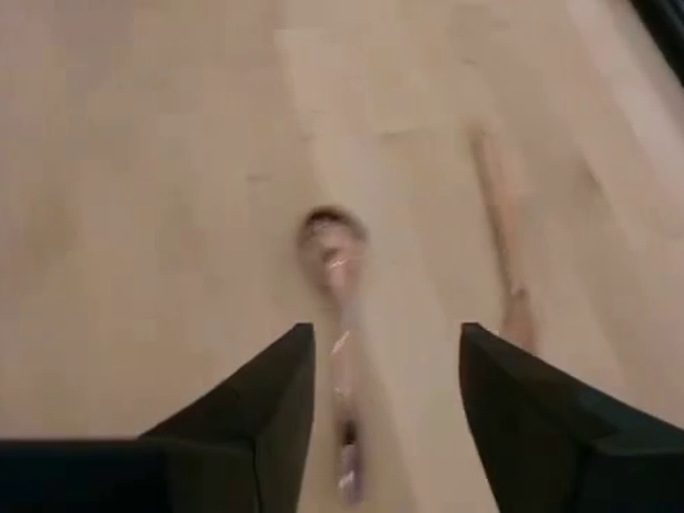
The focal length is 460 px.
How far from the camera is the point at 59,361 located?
226 millimetres

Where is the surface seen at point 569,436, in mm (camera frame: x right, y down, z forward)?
(30, 24, 61)

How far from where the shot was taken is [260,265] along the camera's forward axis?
258mm

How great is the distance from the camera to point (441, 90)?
12.69 inches

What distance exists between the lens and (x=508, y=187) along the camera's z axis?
302 mm

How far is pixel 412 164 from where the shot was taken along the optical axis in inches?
11.69

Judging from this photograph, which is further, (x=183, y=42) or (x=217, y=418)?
(x=183, y=42)

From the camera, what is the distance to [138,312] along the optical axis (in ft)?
0.785

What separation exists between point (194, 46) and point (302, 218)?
143mm

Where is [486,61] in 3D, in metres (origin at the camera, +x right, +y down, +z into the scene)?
(0.107, -0.143, 0.339)

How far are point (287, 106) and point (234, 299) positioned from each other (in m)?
0.133

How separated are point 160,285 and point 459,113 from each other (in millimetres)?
224

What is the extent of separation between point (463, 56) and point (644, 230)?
0.572 feet

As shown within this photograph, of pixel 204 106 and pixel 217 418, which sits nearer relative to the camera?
pixel 217 418

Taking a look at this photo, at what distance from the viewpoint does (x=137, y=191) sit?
263 mm

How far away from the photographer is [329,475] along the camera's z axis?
0.225 m

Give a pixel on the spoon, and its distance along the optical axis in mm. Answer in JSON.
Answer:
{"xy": [337, 257], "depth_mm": 266}

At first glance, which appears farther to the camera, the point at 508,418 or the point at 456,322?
the point at 456,322
